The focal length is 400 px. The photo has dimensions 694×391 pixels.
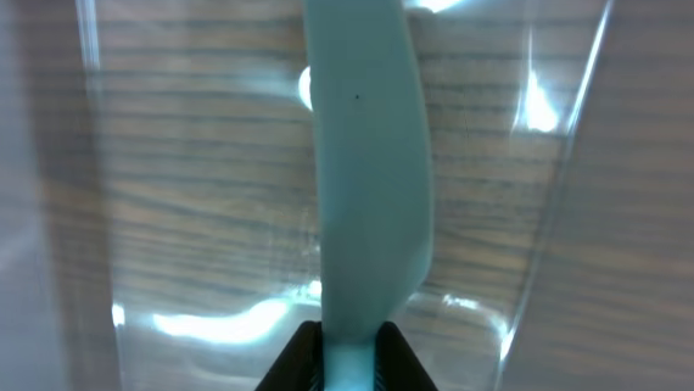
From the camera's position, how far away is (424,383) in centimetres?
6.3

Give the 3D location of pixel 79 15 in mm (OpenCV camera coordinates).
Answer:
(-89, -60, 130)

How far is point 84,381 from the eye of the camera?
180 mm

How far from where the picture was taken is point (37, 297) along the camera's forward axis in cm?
16.7

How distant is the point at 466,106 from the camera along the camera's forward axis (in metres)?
0.133

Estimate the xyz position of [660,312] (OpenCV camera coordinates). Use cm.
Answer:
(12.2, 4.5, 15.3)

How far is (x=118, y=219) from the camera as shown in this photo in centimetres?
15.3

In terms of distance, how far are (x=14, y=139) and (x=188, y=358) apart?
0.111m

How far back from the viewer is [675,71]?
0.125m

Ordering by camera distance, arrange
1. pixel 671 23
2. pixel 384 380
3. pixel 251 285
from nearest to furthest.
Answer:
1. pixel 384 380
2. pixel 671 23
3. pixel 251 285

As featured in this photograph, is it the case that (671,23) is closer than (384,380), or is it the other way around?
(384,380)

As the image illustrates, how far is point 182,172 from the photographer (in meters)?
0.145

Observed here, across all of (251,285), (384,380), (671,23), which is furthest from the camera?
(251,285)

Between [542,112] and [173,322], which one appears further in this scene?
[173,322]

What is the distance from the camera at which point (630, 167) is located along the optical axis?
0.136 meters

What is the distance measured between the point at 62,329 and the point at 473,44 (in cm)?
20.3

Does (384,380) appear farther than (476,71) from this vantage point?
No

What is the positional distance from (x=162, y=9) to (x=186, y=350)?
0.136 m

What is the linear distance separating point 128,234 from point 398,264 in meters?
0.107

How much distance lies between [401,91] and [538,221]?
0.069 m

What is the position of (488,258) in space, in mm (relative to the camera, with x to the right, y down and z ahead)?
(54, 24, 150)

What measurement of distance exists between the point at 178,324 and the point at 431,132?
5.13 inches

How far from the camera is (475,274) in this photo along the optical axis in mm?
152
